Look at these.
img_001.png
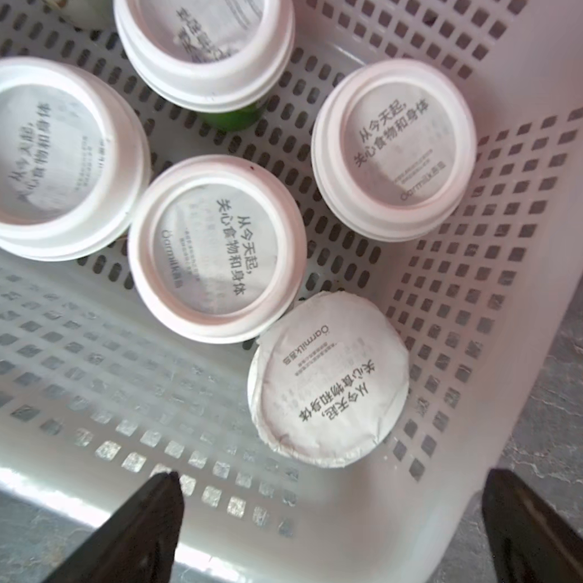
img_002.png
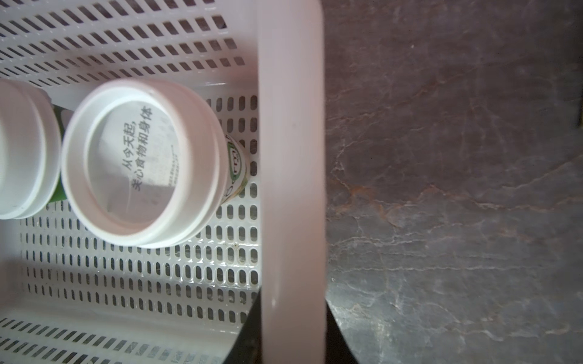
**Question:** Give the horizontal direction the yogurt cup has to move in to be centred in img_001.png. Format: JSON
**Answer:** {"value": "left"}

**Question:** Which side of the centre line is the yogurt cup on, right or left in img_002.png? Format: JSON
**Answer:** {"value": "left"}

